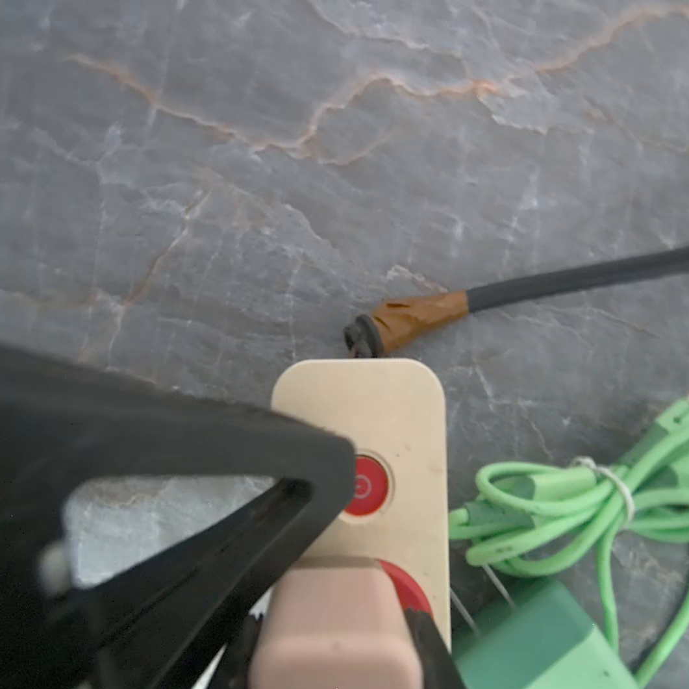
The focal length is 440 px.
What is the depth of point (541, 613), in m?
0.123
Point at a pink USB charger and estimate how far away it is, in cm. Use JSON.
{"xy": [336, 647], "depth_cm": 6.6}
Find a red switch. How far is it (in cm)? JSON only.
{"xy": [365, 485], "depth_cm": 11.3}
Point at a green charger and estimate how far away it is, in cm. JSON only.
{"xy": [555, 682], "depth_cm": 11.3}
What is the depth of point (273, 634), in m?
0.069
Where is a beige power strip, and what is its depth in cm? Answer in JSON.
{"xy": [400, 419], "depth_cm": 11.3}
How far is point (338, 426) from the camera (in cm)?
11.3
